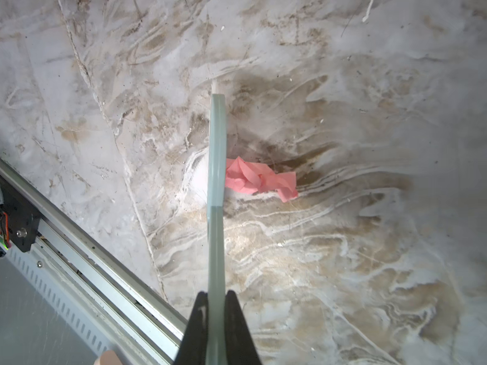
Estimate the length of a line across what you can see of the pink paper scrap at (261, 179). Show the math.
True size ≈ 2.3 cm
Opposite edges: (258, 191), (266, 164)
Size in the image = √((266 - 258)² + (191 - 164)²) = 28 px
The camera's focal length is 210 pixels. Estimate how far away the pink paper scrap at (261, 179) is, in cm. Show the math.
Distance = focal length · true size / size in the image = 210 · 2.3 / 28 = 17.2 cm
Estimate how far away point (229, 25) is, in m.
0.184
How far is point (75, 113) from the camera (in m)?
0.262
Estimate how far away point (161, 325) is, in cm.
24.9
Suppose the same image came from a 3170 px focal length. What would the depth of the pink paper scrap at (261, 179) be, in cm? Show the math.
Distance = focal length · true size / size in the image = 3170 · 2.3 / 28 = 260.4 cm
